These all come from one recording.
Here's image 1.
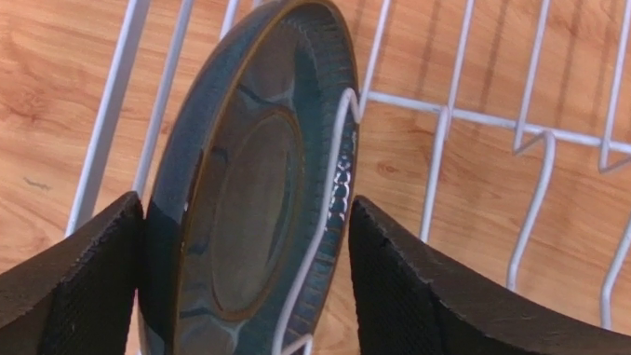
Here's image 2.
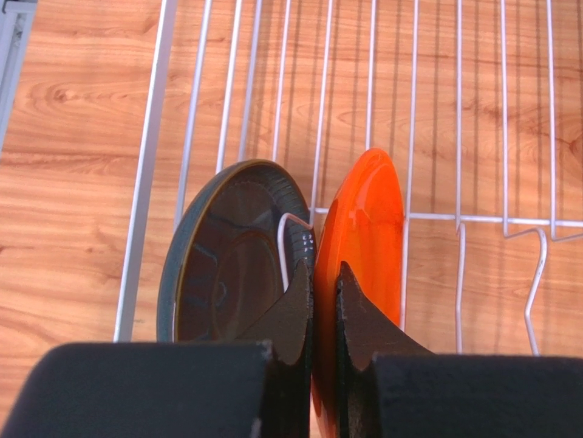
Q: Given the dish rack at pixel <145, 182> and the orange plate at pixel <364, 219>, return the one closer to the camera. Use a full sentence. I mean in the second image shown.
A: Between the dish rack at pixel <145, 182> and the orange plate at pixel <364, 219>, the lens is nearest to the orange plate.
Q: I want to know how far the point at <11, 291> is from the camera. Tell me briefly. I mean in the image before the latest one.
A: The point at <11, 291> is at a depth of 84 millimeters.
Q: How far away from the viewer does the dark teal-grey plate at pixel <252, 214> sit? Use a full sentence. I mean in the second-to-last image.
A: The distance from the camera to the dark teal-grey plate at pixel <252, 214> comes out to 182 millimeters.
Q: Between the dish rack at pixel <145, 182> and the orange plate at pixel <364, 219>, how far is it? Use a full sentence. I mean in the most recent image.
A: The estimated distance from the dish rack at pixel <145, 182> to the orange plate at pixel <364, 219> is 189 millimeters.
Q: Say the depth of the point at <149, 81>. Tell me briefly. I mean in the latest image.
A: The camera depth at the point at <149, 81> is 313 millimeters.
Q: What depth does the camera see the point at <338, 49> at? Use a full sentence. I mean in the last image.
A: Measured from the camera, the point at <338, 49> is 298 millimeters away.
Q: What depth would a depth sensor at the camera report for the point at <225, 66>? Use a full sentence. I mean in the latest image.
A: The point at <225, 66> lies at roughly 307 millimeters from the camera.
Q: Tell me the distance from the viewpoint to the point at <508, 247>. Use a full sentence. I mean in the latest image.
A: From the look of it, the point at <508, 247> is 257 millimeters from the camera.
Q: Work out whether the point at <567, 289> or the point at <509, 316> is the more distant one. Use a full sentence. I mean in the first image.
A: Comparing how far the point at <567, 289> and the point at <509, 316> are from the camera, the farther is the point at <567, 289>.
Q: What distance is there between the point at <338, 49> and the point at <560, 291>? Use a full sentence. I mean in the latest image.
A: As the crow flies, the point at <338, 49> to the point at <560, 291> is 235 millimeters.
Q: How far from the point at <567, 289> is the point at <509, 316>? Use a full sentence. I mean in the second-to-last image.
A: distance from the point at <509, 316> to the point at <567, 289> is roughly 196 millimeters
